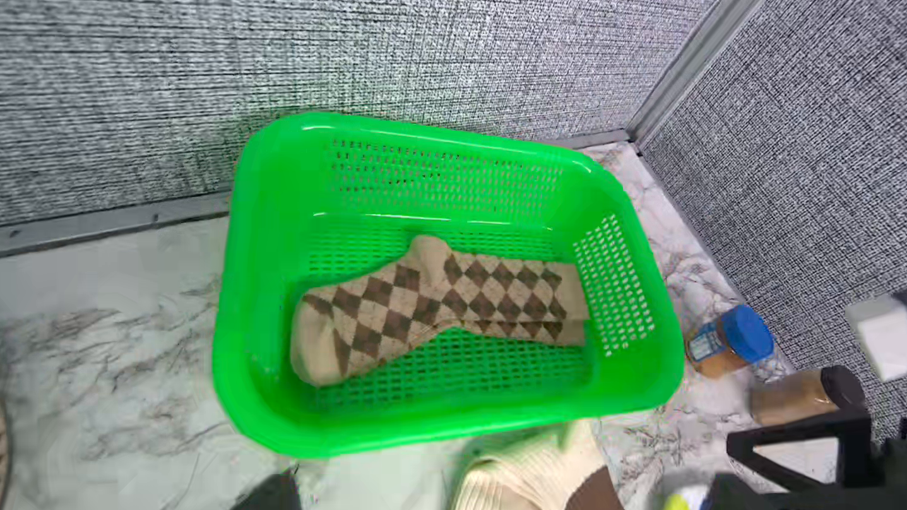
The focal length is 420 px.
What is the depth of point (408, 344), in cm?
38.0
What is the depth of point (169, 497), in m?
0.282
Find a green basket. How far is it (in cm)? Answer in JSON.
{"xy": [344, 185], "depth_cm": 41.0}
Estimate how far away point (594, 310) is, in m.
0.475
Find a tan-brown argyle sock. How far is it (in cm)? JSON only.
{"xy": [361, 321], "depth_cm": 36.6}
